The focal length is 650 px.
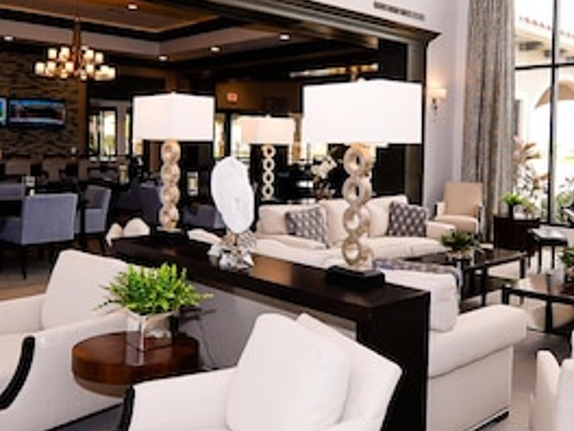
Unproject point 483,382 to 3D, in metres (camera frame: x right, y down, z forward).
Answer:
(1.06, 0.88, 3.43)

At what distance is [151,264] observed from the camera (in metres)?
3.96

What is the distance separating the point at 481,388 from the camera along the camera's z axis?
3420 mm

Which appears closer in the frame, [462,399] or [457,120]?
[462,399]

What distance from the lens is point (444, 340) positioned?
121 inches

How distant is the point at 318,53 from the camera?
40.1 feet

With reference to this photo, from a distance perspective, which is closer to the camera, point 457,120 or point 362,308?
point 362,308

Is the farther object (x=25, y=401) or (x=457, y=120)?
(x=457, y=120)

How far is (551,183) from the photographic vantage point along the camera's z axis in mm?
9556

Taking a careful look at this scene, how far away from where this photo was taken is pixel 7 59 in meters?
13.6

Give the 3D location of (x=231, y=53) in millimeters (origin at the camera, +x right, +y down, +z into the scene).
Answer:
(-1080, -3371, 13401)

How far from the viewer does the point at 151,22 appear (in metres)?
13.0

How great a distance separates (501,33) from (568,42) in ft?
3.32

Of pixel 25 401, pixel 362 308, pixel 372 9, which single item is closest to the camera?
pixel 362 308

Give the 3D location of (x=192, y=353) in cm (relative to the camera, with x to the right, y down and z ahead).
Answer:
(-40, 60, 300)

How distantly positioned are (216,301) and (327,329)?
157 centimetres

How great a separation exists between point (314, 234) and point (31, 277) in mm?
3102

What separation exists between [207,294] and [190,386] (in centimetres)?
71

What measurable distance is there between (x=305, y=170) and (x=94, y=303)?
32.5ft

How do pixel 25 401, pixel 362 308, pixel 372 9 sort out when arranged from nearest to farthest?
pixel 362 308
pixel 25 401
pixel 372 9

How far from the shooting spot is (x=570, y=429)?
2295 millimetres

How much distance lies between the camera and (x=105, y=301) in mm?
3299

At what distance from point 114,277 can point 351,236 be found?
4.28ft
